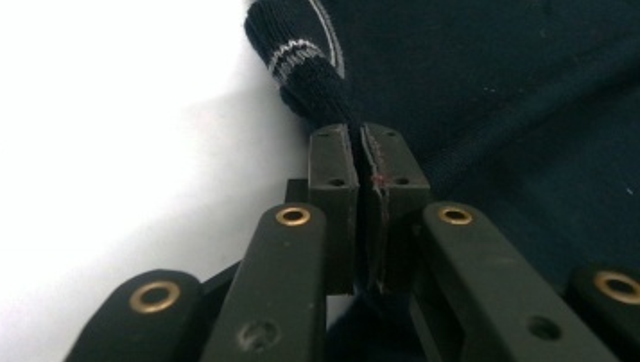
What's the camera's distance to the point at (31, 86)? Answer in a sentence.
Looking through the camera, the point at (31, 86) is about 154 millimeters away.
What is the distance between the camera and the point at (58, 22)? Answer in a sentence.
The point at (58, 22) appears at a camera distance of 174 millimeters.
Looking at this photo, what's the depth of the point at (217, 110)? Answer in a sentence.
The distance from the camera to the point at (217, 110) comes out to 167 millimeters.
need distance the point at (31, 86) to the point at (395, 273)
Answer in a sentence.
The real-world distance between the point at (31, 86) and the point at (395, 273) is approximately 155 millimeters.
Report the point-to-point distance between the point at (58, 22) and the point at (253, 103). Answer in a sentence.
The actual distance between the point at (58, 22) and the point at (253, 103) is close to 93 millimeters.
which is deeper the point at (395, 273) or the point at (11, 119)
Answer in a sentence.
Between the point at (395, 273) and the point at (11, 119), the one lying at greater depth is the point at (11, 119).
please estimate depth for the point at (336, 176)
Answer in a sentence.
The depth of the point at (336, 176) is 89 millimeters.
What's the camera depth reading for the point at (253, 103)? Answer in a sentence.
The estimated depth of the point at (253, 103) from the camera is 173 millimeters.
